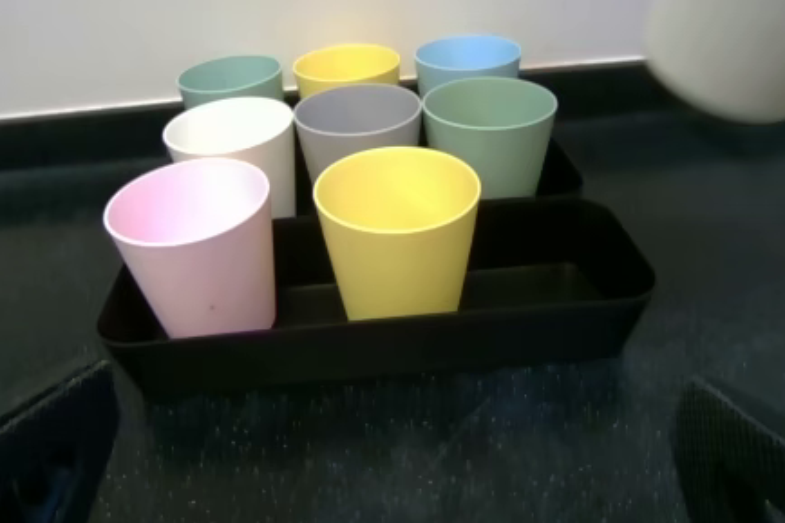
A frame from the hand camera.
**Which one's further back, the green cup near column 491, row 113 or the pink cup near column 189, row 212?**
The green cup is the more distant one.

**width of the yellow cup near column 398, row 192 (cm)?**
7.1 cm or so.

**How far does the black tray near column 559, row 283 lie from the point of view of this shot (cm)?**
About 36.2 cm from the camera.

